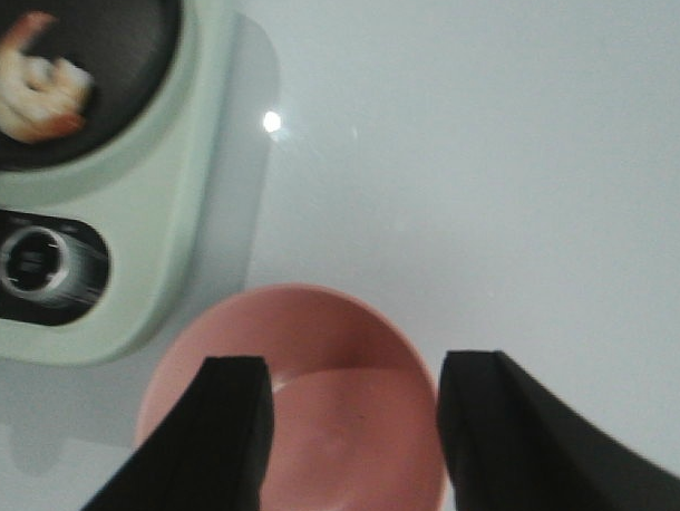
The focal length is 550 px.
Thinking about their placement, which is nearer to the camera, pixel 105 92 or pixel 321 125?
pixel 105 92

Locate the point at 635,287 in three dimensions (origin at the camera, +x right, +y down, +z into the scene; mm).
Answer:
(156, 17, 292)

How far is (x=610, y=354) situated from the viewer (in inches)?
11.18

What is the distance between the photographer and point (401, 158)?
0.318 meters

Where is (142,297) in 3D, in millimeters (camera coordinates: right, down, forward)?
(-90, 19, 251)

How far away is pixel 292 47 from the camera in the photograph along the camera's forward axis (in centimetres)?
34.5

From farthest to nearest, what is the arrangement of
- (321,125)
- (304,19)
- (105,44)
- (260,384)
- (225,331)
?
(304,19), (321,125), (105,44), (225,331), (260,384)

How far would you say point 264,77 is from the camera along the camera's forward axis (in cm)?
33.9

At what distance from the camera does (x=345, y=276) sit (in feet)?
0.992

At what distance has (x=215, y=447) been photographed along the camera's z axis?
0.265 ft

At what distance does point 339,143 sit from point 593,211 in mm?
148

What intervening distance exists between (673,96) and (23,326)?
36.4cm

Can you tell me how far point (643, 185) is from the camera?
306 mm

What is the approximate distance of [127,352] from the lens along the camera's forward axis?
0.846ft

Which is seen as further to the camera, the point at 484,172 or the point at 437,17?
the point at 437,17

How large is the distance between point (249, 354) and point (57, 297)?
8.9 cm

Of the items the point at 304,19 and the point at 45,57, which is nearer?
the point at 45,57

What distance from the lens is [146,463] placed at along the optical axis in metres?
0.078

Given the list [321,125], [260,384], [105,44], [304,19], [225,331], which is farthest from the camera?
[304,19]

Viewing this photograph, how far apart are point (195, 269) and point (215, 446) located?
23.8 centimetres

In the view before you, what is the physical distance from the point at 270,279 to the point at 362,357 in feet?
0.224

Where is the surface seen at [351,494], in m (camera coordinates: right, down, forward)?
(0.006, 0.115, 0.269)

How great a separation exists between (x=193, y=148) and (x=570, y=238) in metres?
0.205
